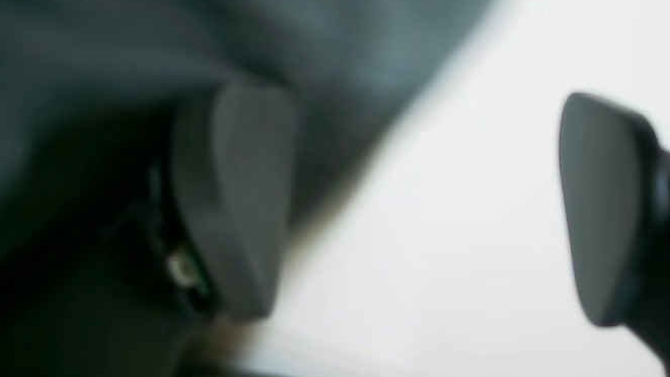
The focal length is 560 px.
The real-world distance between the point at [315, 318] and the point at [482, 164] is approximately 69 millimeters.
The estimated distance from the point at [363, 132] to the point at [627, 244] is 83 millimeters.
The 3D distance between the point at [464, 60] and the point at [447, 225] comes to 53 millimeters.
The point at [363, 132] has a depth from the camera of 147 millimeters.
